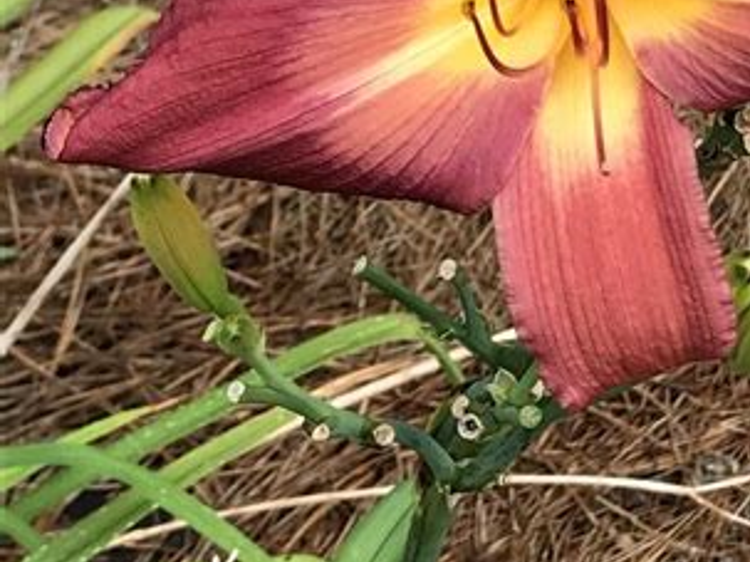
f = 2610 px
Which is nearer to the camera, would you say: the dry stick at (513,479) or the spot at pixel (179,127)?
The spot at pixel (179,127)

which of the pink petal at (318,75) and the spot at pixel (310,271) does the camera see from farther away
The spot at pixel (310,271)

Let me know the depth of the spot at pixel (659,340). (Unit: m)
0.353 meters

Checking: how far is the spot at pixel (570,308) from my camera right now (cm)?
35.1 centimeters

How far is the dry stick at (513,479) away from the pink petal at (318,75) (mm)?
253 millimeters

